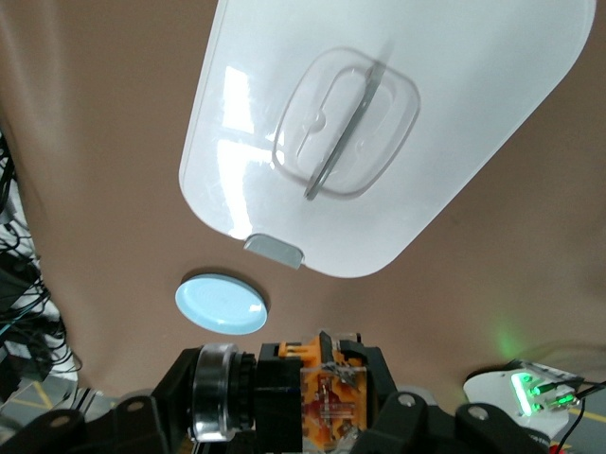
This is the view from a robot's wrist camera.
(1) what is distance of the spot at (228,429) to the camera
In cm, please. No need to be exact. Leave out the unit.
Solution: 13
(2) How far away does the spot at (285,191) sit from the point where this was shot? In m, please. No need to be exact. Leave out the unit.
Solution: 0.35
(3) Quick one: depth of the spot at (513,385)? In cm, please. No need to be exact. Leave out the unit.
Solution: 75
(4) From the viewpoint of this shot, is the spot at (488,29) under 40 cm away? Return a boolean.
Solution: True
